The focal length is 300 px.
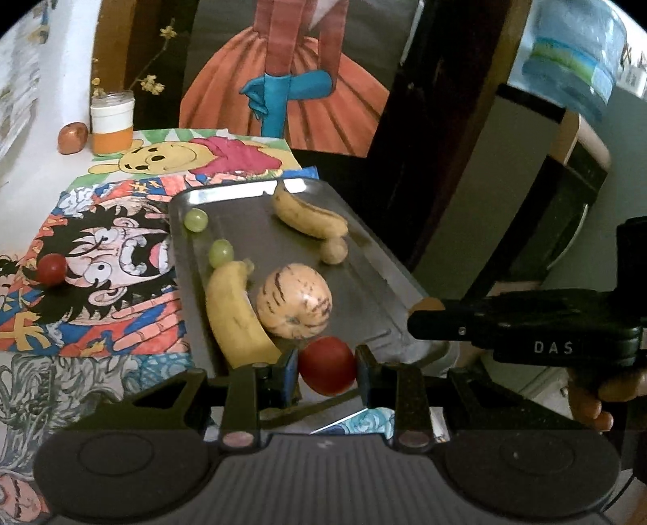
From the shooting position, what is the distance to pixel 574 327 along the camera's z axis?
10.6 centimetres

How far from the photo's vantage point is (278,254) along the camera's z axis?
0.295 meters

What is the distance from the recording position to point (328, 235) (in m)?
0.311

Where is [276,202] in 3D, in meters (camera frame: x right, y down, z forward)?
(-0.057, -0.089, 0.329)

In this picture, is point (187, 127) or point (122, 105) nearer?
point (122, 105)

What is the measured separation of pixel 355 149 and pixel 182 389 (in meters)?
0.963

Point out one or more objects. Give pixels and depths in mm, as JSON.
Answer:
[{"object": "red tomato-looking fruit", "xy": [326, 365], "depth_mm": 139}, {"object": "striped melon", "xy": [294, 299], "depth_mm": 196}]

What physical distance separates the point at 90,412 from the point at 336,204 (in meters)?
0.338

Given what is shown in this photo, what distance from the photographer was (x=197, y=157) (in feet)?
1.432

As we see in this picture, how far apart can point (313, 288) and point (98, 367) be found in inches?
6.52

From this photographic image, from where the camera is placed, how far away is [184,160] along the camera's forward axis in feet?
1.384

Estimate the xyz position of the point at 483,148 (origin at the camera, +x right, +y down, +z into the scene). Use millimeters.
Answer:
(417, -353, 665)

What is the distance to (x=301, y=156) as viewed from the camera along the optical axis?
2.871 ft

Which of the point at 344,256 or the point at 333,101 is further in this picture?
the point at 333,101

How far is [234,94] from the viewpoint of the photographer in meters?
0.670

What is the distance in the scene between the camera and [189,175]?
356 mm

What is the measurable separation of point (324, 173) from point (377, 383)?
3.036ft
